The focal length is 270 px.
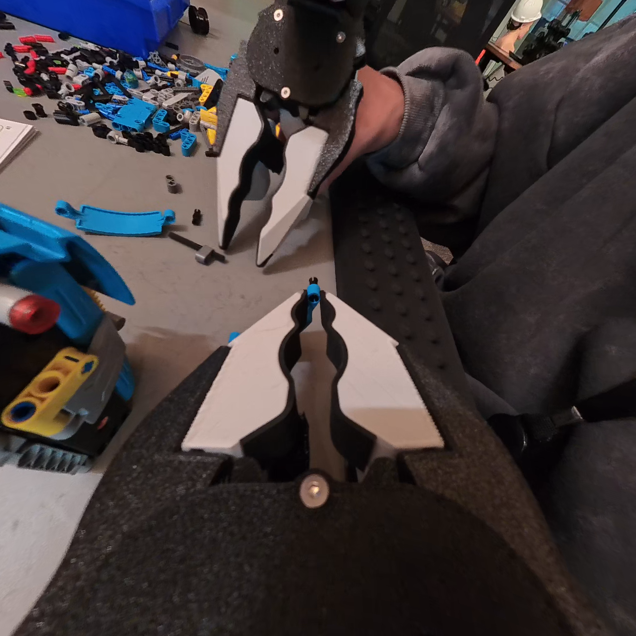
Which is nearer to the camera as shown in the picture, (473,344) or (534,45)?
(473,344)

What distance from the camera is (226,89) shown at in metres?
0.184

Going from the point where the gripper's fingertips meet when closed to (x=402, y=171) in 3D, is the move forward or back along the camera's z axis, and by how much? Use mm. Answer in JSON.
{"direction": "forward", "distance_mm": 114}

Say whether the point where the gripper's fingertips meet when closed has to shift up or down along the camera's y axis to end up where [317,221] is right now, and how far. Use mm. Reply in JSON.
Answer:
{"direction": "up", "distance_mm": 86}

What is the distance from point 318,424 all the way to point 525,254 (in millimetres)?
192

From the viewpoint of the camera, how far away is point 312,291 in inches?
5.58

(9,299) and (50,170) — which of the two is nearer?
(9,299)

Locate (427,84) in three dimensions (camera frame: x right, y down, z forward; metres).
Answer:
(0.090, -0.192, 0.220)

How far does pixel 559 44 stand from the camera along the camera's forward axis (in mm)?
2290

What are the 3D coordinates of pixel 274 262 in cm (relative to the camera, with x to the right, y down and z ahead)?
(-3.8, -4.8, 23.1)

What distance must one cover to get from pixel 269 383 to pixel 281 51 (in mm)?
208

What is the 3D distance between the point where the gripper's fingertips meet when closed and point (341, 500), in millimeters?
114

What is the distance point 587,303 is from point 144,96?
0.447 m

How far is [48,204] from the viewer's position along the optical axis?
0.638ft

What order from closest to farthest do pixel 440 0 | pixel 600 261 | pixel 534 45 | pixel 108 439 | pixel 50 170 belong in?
pixel 108 439 < pixel 600 261 < pixel 50 170 < pixel 440 0 < pixel 534 45

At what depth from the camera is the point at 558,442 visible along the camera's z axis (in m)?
0.156

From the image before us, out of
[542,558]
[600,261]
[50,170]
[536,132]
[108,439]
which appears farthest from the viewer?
[536,132]

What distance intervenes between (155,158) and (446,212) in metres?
0.317

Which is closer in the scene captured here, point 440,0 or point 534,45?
point 440,0

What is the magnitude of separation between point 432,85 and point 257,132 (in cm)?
16.6

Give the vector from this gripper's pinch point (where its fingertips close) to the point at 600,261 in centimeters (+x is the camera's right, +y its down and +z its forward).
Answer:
(17.5, -2.1, 1.3)

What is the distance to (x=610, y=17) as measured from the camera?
3.356 metres

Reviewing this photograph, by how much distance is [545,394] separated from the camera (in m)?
0.187

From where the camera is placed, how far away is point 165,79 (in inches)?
12.87

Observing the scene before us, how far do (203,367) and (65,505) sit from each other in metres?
0.106

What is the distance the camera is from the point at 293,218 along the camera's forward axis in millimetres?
193

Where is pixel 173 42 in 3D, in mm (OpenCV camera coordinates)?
(-217, -415, 402)
